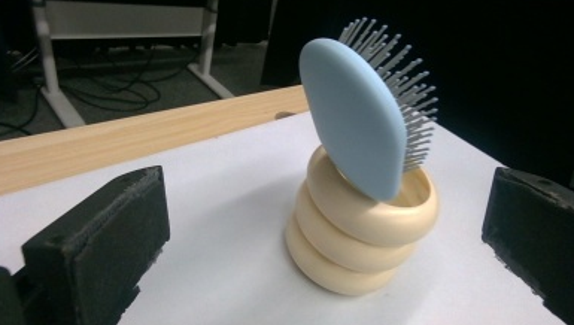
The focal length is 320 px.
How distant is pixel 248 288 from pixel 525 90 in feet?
3.300

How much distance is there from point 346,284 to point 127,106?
4.953 feet

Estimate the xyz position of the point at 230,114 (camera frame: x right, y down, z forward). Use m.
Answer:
(-0.080, -0.069, 0.462)

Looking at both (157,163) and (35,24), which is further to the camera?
(35,24)

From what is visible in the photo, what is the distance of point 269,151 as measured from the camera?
15.14 inches

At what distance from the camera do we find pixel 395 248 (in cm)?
22.8

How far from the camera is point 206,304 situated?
9.09 inches

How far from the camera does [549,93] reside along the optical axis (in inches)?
33.79

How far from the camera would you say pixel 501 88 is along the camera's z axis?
93.3 centimetres

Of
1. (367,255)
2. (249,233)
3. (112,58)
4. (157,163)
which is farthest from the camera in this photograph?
(112,58)

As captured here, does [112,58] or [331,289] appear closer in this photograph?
[331,289]

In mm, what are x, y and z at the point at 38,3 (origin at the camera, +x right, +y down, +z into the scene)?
(-886, -566, 1163)

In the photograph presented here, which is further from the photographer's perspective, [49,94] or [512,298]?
[49,94]

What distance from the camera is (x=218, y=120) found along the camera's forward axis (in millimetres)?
443

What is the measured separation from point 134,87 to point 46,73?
37.3 cm

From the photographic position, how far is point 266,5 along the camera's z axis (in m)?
2.267

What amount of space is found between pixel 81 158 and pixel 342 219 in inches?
10.55

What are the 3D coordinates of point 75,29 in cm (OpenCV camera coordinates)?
(-86.1, -54.4, 132.4)

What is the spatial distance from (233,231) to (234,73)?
185.7 cm

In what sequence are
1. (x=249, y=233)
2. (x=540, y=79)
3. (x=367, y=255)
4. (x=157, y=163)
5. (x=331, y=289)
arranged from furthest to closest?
(x=540, y=79)
(x=157, y=163)
(x=249, y=233)
(x=331, y=289)
(x=367, y=255)

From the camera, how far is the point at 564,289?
6.7 cm

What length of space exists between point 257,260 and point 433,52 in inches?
40.72

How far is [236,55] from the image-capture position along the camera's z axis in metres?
2.218
